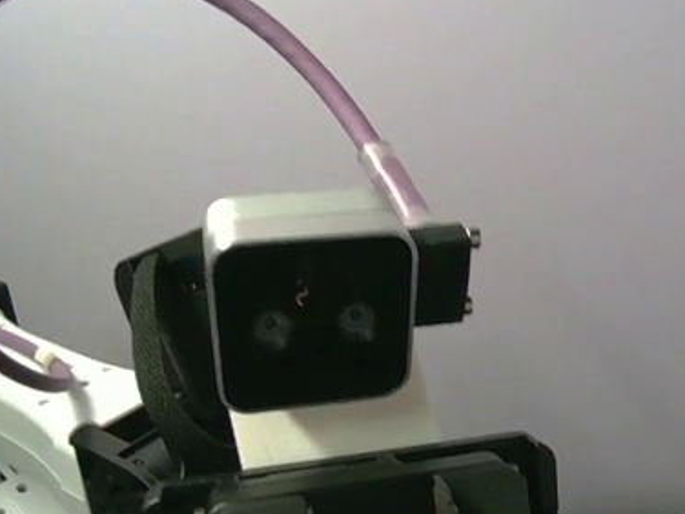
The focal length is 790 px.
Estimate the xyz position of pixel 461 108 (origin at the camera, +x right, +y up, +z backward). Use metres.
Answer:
(0.093, 0.113, -0.613)

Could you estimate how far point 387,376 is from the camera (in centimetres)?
17.4

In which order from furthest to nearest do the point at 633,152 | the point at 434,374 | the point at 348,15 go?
the point at 434,374
the point at 633,152
the point at 348,15

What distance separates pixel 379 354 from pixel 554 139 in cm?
49.5

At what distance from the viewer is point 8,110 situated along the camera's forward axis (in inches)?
23.52

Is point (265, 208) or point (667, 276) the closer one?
point (265, 208)

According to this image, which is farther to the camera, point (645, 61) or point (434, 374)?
point (434, 374)

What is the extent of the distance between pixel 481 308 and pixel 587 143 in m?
0.161

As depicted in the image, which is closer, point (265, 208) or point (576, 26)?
point (265, 208)

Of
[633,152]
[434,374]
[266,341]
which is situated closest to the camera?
[266,341]

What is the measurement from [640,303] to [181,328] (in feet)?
1.747

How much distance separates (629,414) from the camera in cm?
71.3

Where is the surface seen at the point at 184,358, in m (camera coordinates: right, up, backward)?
(-0.047, -0.031, -0.241)

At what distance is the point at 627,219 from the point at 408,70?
22.3 centimetres

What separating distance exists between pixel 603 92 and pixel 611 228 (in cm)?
11.3

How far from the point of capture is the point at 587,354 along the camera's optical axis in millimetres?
689

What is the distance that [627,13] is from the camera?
59.8cm

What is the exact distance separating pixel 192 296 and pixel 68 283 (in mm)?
431

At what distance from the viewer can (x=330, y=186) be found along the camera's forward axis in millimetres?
629

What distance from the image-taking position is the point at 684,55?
610 millimetres

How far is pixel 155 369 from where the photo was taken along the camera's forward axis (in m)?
0.243

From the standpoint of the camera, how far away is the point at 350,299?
0.165 meters

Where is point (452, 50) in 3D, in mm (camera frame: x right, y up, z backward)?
(83, 153, -599)
